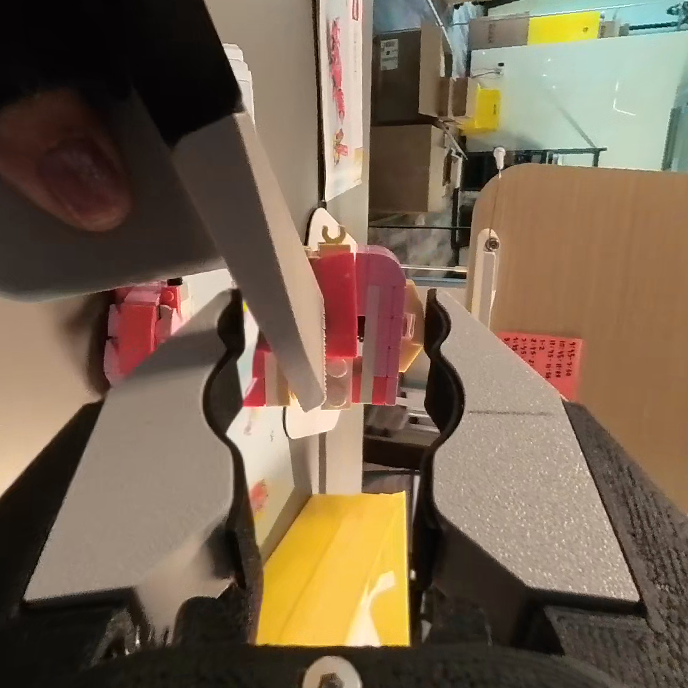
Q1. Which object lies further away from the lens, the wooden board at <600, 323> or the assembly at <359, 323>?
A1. the wooden board

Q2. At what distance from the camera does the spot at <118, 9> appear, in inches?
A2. about 2.9in

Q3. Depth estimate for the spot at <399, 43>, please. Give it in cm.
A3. about 286.1cm

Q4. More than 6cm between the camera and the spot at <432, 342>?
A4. yes

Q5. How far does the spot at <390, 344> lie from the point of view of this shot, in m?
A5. about 0.128m

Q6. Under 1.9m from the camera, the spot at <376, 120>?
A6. no

